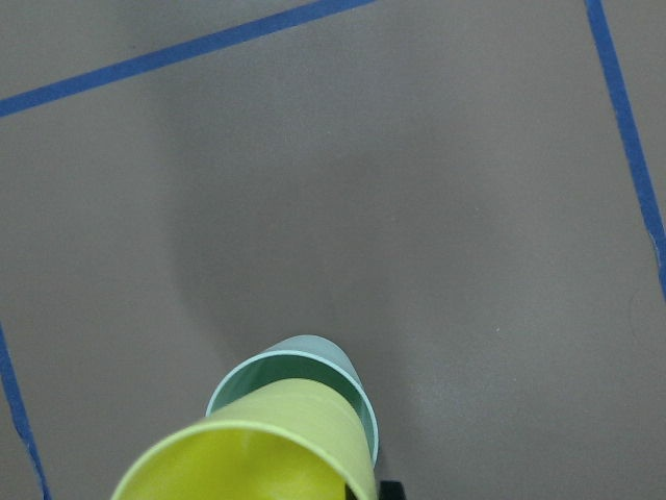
**Question:** How far away does point column 582, row 69 sit from the point where this was shot? Give it in mm.
**Answer:** 283mm

**Question:** What's the z-distance of point column 246, row 61 from the camera? Give it in mm.
**Answer:** 290mm

**Question:** what depth is point column 529, row 375 at
Give it in mm.
**Answer:** 290mm

**Question:** Could you estimate how far point column 497, row 55 is from the camera? Give it in mm.
**Answer:** 285mm

**Question:** What is the depth value of point column 179, row 406? Give it in mm.
**Answer:** 297mm

**Question:** Measure how far point column 179, row 406 and point column 533, row 127 are from each other. Give it in mm.
**Answer:** 274mm

**Question:** If you measured straight from point column 582, row 69 to point column 484, row 431 with a ruler, what would you get? Give it in mm.
**Answer:** 225mm

